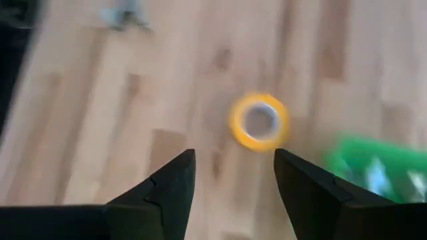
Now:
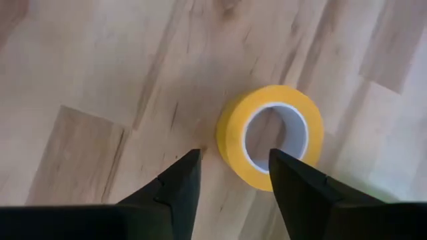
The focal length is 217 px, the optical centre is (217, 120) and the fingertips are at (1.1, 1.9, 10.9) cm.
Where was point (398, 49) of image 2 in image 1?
[333, 56]
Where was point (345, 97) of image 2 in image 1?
[305, 93]
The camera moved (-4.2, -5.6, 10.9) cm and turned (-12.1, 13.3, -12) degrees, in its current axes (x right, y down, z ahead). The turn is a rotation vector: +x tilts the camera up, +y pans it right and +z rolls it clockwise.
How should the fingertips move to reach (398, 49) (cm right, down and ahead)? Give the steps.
Match in image 1: (333, 56)
Lens distortion: small
Without the rotation = (333, 56) rotated by (12.1, -13.3, 12) degrees = (295, 32)
Parallax in x = 295 − 398 = -103 px
Pixels from centre = 295 − 217 = 78 px
Depth = (focal length × move right − pixels from centre × move ahead) / parallax = (217 × (-4.2) − 78 × 10.9) / (-103) = (-911.4 − 850.2) / (-103) = -1761.6 / (-103) = 17.1 cm
Right of the camera = (x − centre x) × depth / focal length = (398 − 217) × 17.1 / 217 = 14.3 cm
Down from the camera = (y − centre y) × depth / focal length = (49 − 120) × 17.1 / 217 = -5.6 cm
Offset = (right, down, depth) − fingertips = (14.3, -5.6, 17.1) − (1.1, 1.9, 10.9) = (13.2, -7.5, 6.2) cm
Between the fingers? no
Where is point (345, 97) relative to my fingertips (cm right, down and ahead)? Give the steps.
Match in image 1: (305, 93)
Lens distortion: small
Without the rotation = (305, 93) rotated by (12.1, -13.3, 12) degrees = (261, 62)
Parallax in x = 261 − 345 = -84 px
Pixels from centre = 261 − 217 = 44 px
Depth = (focal length × move right − pixels from centre × move ahead) / parallax = (217 × (-4.2) − 44 × 10.9) / (-84) = (-911.4 − 479.6) / (-84) = -1391 / (-84) = 16.6 cm
Right of the camera = (x − centre x) × depth / focal length = (345 − 217) × 16.6 / 217 = 9.8 cm
Down from the camera = (y − centre y) × depth / focal length = (97 − 120) × 16.6 / 217 = -1.8 cm
Offset = (right, down, depth) − fingertips = (9.8, -1.8, 16.6) − (1.1, 1.9, 10.9) = (8.7, -3.7, 5.7) cm
Between the fingers? no
